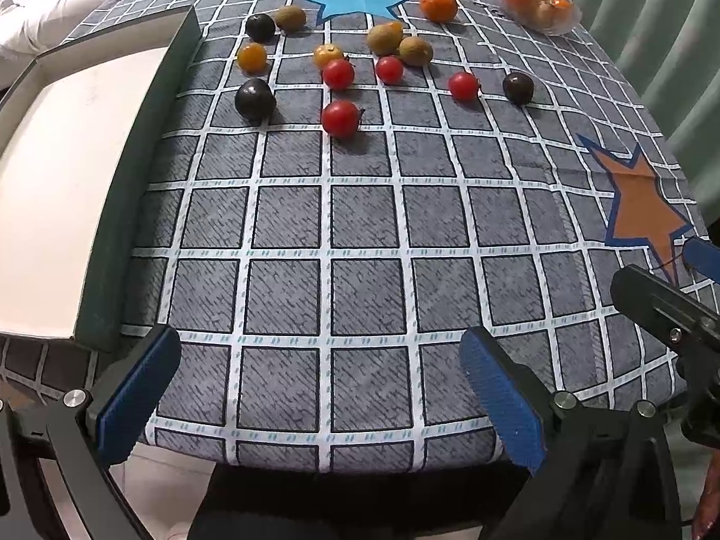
the tangerine located at (439, 8) vs the red cherry tomato located at (340, 118) farther ... The tangerine.
gripper opening for the red cherry tomato located at (340, 118) ... 2.3 centimeters.
Euclidean distance the red cherry tomato located at (340, 118) to the tangerine located at (439, 8) ... 20.0 centimeters.
